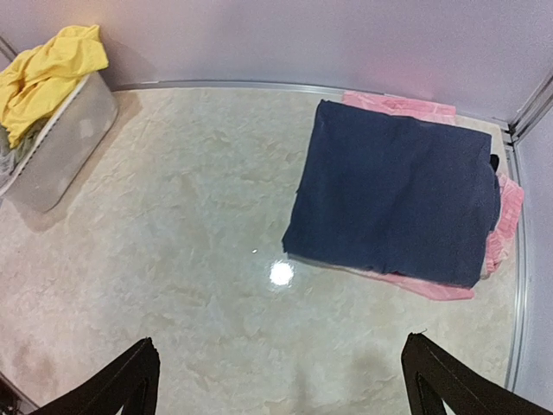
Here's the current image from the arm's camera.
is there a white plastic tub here yes
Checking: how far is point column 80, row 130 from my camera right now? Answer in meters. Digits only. 0.46
